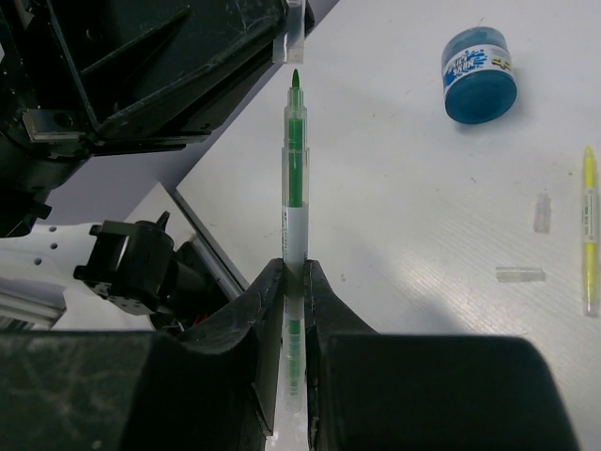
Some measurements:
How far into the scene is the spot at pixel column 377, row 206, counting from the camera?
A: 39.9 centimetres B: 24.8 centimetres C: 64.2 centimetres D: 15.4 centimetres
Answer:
A
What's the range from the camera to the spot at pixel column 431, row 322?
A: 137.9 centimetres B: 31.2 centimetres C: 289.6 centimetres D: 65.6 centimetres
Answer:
B
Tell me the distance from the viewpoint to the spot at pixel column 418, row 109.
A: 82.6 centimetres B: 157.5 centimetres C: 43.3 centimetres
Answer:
C
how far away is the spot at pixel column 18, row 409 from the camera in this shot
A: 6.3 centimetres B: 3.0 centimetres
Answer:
B
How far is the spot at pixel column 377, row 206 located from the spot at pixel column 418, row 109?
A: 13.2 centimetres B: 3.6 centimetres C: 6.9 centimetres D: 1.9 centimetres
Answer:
A
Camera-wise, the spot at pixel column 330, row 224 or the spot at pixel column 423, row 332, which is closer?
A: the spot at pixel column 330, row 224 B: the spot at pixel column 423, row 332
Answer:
B
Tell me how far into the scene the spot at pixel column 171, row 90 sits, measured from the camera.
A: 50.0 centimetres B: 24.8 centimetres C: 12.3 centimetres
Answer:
C
